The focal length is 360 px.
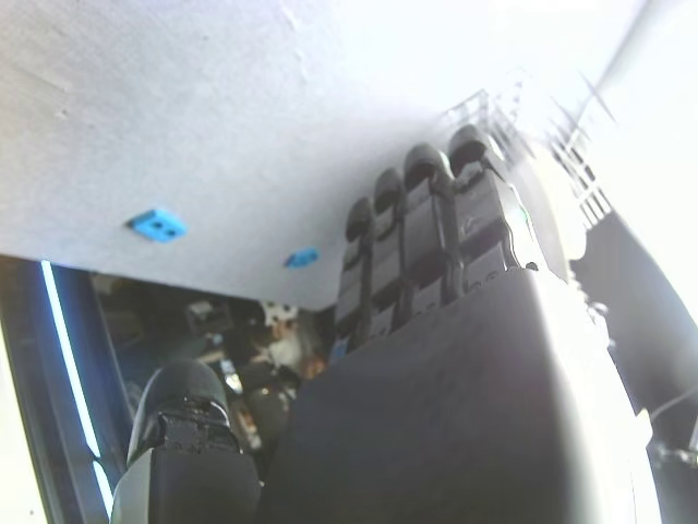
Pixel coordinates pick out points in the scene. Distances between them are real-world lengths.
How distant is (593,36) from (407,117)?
0.737ft

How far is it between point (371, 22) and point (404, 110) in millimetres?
106

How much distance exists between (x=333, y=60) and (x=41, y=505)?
54.6 cm

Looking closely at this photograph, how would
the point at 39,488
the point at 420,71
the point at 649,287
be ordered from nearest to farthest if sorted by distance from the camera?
the point at 420,71, the point at 39,488, the point at 649,287

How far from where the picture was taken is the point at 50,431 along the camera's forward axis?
42.3 centimetres

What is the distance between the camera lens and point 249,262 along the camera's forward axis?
491 mm

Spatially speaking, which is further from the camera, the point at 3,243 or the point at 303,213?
the point at 303,213

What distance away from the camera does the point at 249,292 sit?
592 millimetres

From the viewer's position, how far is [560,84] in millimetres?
431

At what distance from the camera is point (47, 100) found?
185mm

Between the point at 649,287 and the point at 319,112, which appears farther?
the point at 649,287

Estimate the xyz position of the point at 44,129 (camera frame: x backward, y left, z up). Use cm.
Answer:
(-19.8, 18.6, 8.4)

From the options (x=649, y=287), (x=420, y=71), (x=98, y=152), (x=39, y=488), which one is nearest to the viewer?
(x=98, y=152)

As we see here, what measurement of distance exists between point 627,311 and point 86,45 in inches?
31.96

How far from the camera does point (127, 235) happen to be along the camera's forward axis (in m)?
0.319

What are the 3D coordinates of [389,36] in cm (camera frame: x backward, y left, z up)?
(-25.4, -1.2, 17.2)

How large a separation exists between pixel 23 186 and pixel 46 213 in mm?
33

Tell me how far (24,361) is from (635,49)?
0.823 metres

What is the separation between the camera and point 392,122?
34.7cm

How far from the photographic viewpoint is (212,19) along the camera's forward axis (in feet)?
0.621

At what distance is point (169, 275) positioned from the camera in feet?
1.371

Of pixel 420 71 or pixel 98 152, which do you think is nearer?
pixel 98 152

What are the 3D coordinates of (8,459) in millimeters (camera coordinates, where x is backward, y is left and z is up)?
(-376, 397, -196)
